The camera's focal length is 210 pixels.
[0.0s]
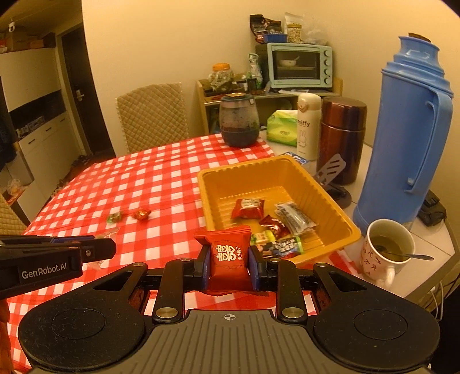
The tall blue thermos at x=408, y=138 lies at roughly 20.8 cm from the camera.
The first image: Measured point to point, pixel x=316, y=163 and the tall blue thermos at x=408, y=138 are 31.6 cm apart.
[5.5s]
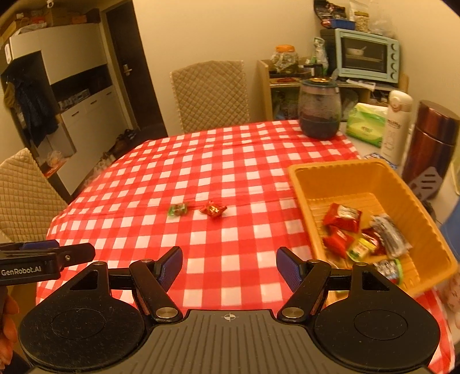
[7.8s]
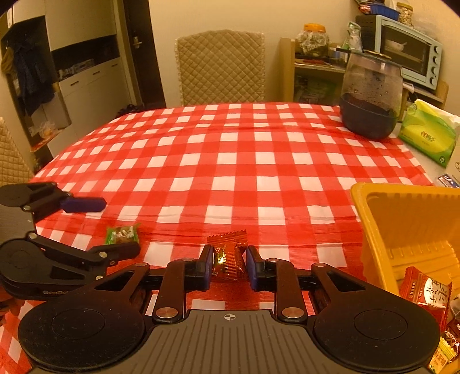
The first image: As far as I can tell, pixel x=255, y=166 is 46.2 cm from the camera.
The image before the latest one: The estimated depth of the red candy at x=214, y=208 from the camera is 38.8 cm.
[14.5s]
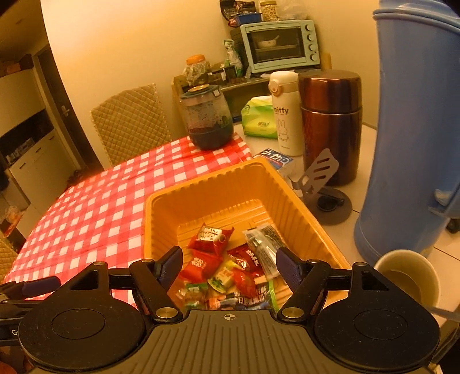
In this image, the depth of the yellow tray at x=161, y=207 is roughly 34.9 cm.
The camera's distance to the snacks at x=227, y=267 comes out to 27.4 cm.
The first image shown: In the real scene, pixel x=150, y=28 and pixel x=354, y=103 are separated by 139.6 cm, point to point.
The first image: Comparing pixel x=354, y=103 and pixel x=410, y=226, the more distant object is pixel x=354, y=103.
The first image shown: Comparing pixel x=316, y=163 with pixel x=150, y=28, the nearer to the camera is pixel x=316, y=163.
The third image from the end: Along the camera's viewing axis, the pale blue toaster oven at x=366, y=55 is 83.5 cm out.
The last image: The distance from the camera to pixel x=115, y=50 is 98.2 cm.
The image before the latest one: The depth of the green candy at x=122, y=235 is 20.0 cm.
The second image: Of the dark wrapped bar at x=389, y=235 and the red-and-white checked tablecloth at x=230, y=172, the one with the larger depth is the red-and-white checked tablecloth.
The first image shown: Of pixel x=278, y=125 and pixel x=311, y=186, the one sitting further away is pixel x=278, y=125.
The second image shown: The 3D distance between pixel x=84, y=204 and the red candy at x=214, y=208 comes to 38.7 cm.
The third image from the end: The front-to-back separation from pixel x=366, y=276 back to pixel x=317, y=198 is 30.8 cm.
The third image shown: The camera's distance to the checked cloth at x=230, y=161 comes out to 30.0 cm.
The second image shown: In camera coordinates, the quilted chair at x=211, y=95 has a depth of 113.9 cm.
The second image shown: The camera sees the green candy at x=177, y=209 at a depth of 41.2 cm.
